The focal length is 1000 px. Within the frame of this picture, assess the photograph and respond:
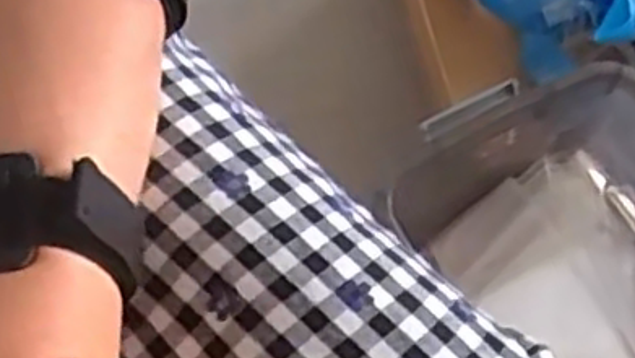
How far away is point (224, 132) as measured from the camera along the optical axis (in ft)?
1.185

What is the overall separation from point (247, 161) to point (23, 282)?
0.323 feet

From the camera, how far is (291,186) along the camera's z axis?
1.163 feet

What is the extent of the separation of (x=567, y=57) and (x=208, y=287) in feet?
2.404

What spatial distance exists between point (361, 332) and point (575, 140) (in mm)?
547

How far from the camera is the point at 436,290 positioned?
341 millimetres

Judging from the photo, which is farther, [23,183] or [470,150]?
[470,150]

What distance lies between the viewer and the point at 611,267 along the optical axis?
0.816 meters

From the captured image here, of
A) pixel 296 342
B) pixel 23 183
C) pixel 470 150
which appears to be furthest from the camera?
pixel 470 150

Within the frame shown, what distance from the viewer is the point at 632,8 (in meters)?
0.941

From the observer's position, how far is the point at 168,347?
13.09 inches

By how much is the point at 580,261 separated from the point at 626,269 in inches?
2.64

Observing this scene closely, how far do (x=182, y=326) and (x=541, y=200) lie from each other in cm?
53.8

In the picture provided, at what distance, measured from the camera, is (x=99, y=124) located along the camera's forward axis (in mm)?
307

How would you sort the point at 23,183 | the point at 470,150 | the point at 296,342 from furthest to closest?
the point at 470,150, the point at 296,342, the point at 23,183

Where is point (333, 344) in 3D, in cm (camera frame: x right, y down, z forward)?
(0.5, 5.2, 31.9)

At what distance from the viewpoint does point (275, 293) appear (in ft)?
1.066

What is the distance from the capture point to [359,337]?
0.320m

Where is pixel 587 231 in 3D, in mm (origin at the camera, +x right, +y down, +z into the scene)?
(228, 45, 833)

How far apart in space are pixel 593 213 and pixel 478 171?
0.358ft

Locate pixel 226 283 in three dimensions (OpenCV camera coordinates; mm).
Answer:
(-29, 34, 329)

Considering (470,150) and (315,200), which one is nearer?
(315,200)
